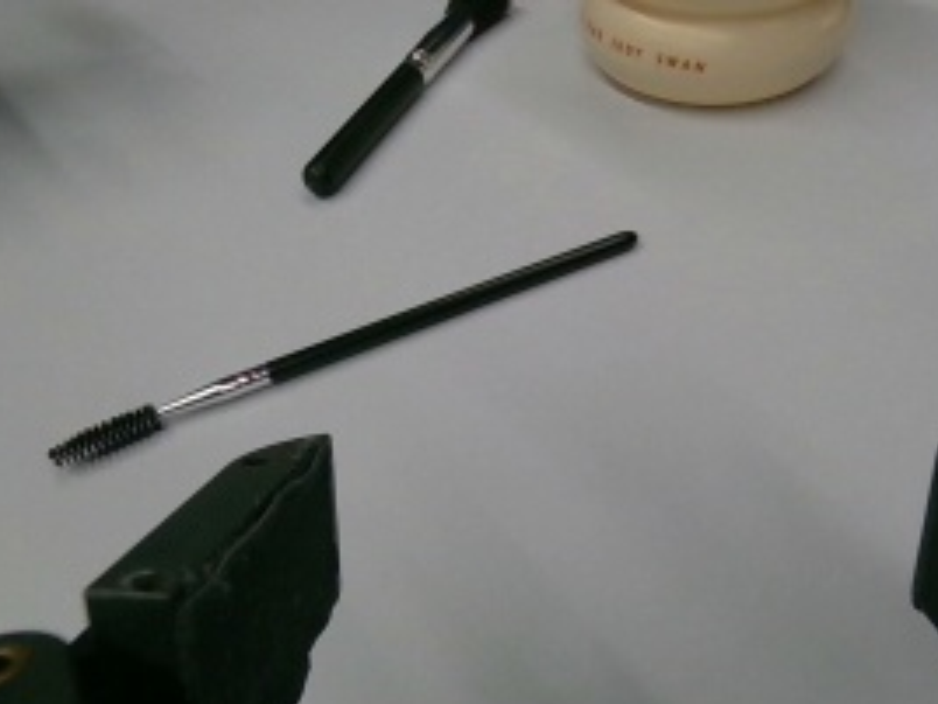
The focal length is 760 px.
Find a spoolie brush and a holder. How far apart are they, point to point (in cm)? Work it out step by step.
Spoolie brush: pixel (337, 352), depth ≈ 21.1 cm
Holder: pixel (715, 43), depth ≈ 25.6 cm
Difference in the image plane ≈ 15.8 cm
Depth difference = 25.6 - 21.1 = 4.5 cm
Total distance = sqrt(difference in the image plane^2 + depth difference^2) = sqrt(15.8^2 + 4.5^2) = 16.4 cm
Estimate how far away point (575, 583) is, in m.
0.17
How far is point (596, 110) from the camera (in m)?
0.28
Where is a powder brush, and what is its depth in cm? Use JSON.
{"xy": [397, 96], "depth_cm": 28.6}
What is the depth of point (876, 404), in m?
0.19
